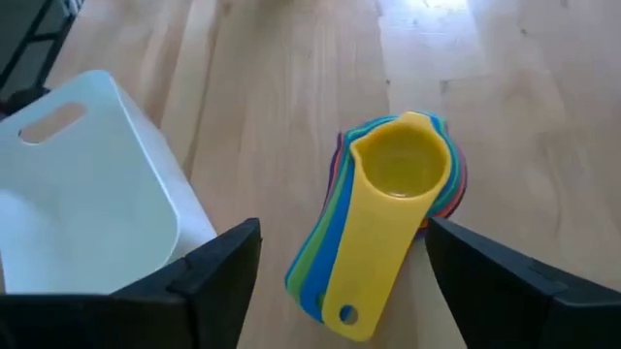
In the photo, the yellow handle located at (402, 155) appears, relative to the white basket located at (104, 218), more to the right.
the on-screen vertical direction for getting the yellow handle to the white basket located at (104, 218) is down
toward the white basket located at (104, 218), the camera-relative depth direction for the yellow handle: farther
